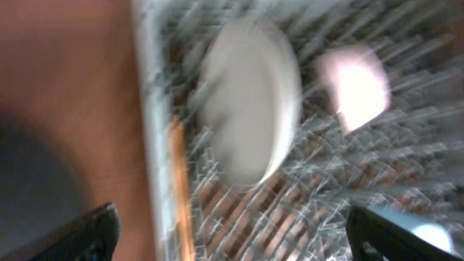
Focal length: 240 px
Prompt: Could you estimate how far the square grey plastic rack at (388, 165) is from the fingertips of the gripper (centimeters)? Reply in plain English.
Response: 40 centimetres.

